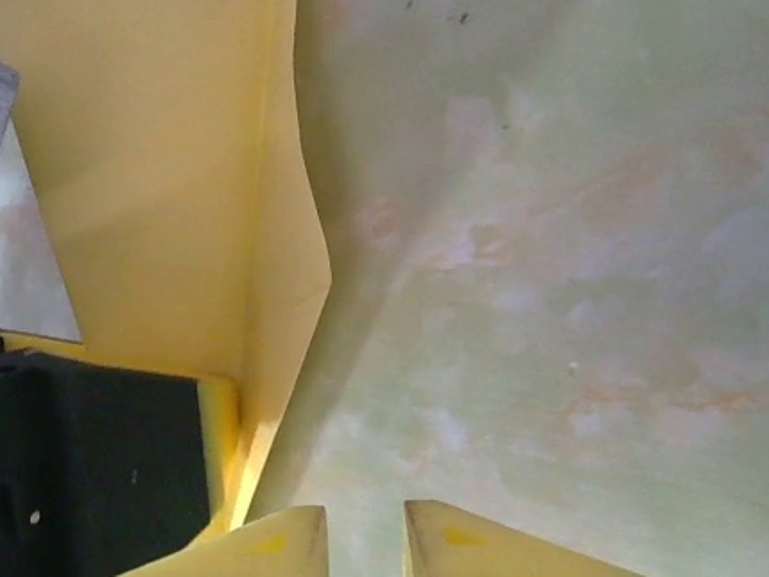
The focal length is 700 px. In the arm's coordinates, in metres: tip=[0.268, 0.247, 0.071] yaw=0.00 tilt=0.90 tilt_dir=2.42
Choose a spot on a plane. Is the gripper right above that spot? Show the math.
Plane: pixel (169, 174)
Spot straight below the gripper: (571, 470)
Offset right in the picture ≈ -0.107 m
Offset up in the picture ≈ 0.075 m
Picture right, in the arm's axes = (cos(yaw), sin(yaw)) = (cos(0.00), sin(0.00)) = (1.000, 0.000)
Picture up, in the arm's axes = (-sin(yaw), cos(yaw)) = (0.000, 1.000)
Move = offset right * picture right + offset up * picture up = -0.107 * (1.000, 0.000) + 0.075 * (0.000, 1.000) = (-0.107, 0.075) m
Target = tip + move = (0.268, 0.247) + (-0.107, 0.075) = (0.161, 0.322) m
Length of the move = sqrt((-0.107)^2 + 0.075^2) = 0.131 m
Lined up (within 0.02 m)? 0.131 >= 0.02, so no
